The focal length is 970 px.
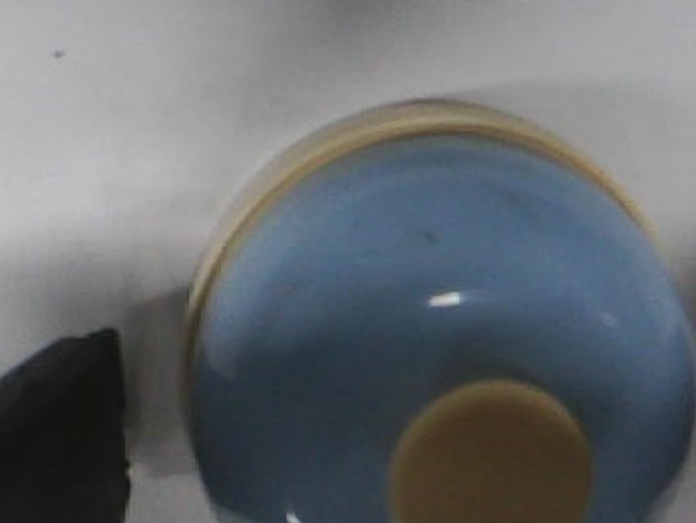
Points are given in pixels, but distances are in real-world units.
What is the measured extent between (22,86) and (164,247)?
0.027 meters

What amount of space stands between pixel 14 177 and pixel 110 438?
0.040 meters

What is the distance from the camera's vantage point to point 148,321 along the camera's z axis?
5.42 inches

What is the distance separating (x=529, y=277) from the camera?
10.1 centimetres

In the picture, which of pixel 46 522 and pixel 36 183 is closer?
pixel 46 522

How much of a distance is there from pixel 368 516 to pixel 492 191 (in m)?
0.036

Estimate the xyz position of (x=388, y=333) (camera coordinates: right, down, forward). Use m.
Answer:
(0.004, 0.007, 0.100)

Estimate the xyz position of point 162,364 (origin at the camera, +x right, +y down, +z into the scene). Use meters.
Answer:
(-0.025, 0.014, 0.139)

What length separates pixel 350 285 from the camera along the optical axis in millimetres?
102

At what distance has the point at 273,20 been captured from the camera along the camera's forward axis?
129 millimetres

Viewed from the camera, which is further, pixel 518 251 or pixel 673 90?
pixel 673 90

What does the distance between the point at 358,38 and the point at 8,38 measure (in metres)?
0.045

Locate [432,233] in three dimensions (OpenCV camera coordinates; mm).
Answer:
(9, -3, 102)

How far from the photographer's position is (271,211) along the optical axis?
114 mm

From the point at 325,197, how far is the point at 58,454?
0.036m

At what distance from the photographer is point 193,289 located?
0.433 ft

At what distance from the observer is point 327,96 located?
13.2cm

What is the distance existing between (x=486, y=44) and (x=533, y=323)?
4.8cm

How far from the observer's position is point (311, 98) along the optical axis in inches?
5.18

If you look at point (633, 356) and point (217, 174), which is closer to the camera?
point (633, 356)

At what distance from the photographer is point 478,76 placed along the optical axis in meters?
0.132
